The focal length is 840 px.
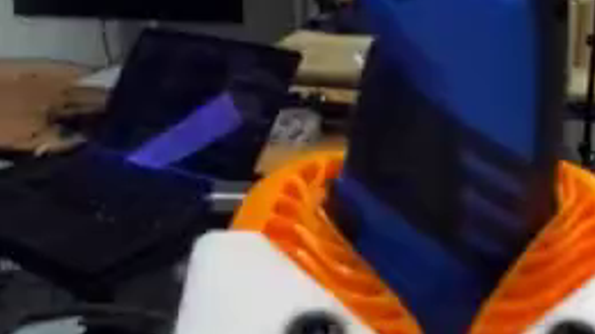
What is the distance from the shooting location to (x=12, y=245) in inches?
37.19

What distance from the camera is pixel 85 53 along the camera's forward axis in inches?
108.55

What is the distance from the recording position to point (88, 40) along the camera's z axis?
108.78 inches

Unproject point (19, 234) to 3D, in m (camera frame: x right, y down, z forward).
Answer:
(-0.291, 0.070, 0.958)

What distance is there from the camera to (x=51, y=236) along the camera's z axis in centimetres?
94.9

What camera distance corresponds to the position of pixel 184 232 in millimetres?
960

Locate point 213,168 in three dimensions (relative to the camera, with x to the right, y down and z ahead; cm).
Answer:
(-10.0, 0.0, 107.3)

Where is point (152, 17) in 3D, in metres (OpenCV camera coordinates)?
(-0.305, -0.323, 1.839)

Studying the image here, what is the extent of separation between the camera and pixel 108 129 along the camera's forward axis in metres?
1.19

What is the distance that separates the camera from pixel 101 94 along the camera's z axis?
1783 mm

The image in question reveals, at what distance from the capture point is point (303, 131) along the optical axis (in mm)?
1533

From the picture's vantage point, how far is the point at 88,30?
2.76 m
